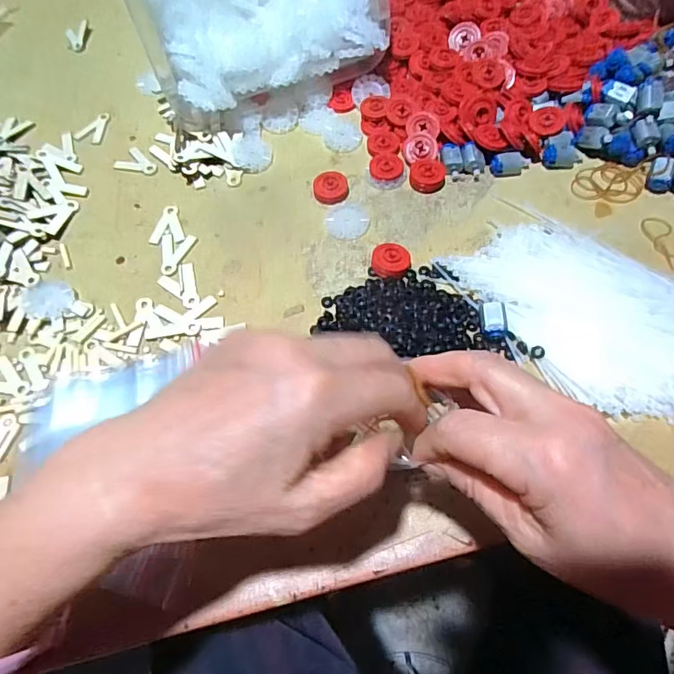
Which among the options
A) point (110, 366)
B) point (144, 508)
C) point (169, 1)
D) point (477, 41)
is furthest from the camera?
point (477, 41)

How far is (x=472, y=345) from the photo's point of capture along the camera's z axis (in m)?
0.379

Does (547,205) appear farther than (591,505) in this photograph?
Yes

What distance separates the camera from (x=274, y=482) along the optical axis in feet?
0.593

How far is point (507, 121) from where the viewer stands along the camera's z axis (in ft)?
1.508

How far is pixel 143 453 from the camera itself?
0.592 feet

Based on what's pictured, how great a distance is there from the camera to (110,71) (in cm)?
55.2

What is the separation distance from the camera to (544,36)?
0.519m

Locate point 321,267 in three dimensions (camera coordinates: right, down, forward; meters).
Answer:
(-0.014, -0.060, 0.422)

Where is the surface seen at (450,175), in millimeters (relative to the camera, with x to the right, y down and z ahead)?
(107, -153, 459)

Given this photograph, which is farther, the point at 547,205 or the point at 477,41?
the point at 477,41

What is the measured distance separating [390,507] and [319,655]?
0.570ft

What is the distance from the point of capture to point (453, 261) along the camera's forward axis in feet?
1.342

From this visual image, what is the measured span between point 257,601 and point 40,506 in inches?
6.71

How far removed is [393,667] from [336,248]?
2.674 feet

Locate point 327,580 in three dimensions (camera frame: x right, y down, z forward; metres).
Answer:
(-0.006, 0.155, 0.308)

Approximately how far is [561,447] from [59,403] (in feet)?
1.144

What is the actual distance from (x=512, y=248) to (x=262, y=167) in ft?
0.817

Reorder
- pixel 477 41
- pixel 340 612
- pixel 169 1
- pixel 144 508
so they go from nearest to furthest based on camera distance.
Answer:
1. pixel 144 508
2. pixel 169 1
3. pixel 477 41
4. pixel 340 612

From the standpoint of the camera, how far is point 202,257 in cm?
43.3

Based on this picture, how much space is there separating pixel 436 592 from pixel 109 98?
0.953 m

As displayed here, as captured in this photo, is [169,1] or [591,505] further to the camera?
[169,1]

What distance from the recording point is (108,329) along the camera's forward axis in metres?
0.401
